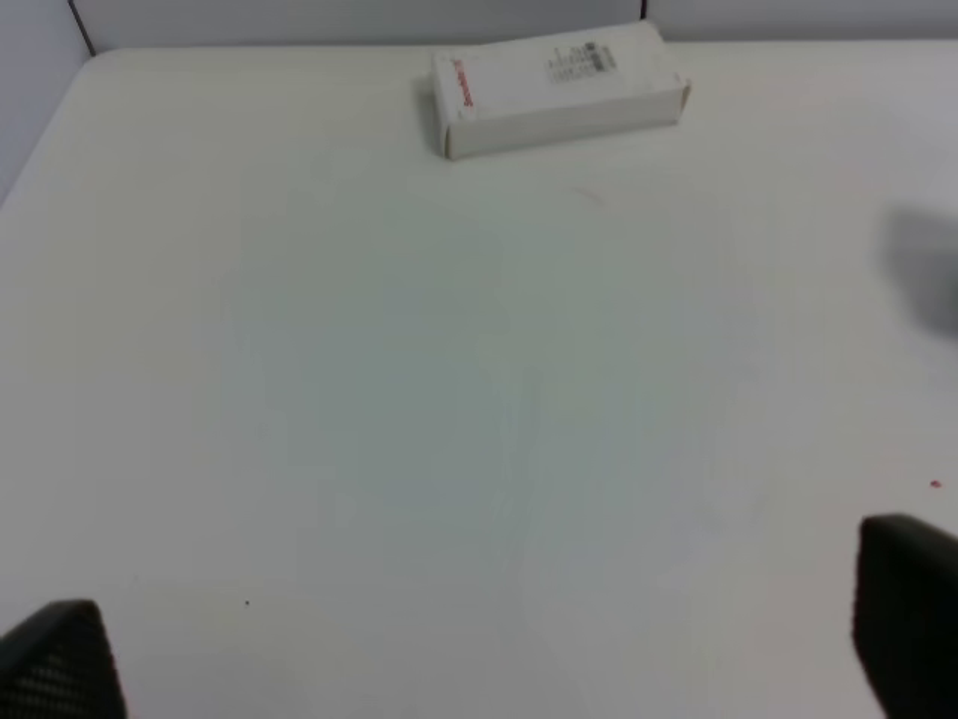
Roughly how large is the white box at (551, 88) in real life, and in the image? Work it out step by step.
Actual span ≈ 15.7 cm
Endpoints: (435, 107), (678, 69)
Apparent span = √((678 - 435)² + (107 - 69)²) = 246 px
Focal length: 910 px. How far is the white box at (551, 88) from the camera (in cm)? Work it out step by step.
Distance = focal length × actual span / apparent span = 910 × 15.7 / 246 = 58.1 cm
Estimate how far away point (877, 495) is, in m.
0.415
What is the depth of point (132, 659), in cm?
37.3
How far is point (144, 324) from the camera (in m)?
0.496
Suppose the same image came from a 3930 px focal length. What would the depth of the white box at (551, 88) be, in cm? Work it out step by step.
Distance = focal length × actual span / apparent span = 3930 × 15.7 / 246 = 250.8 cm
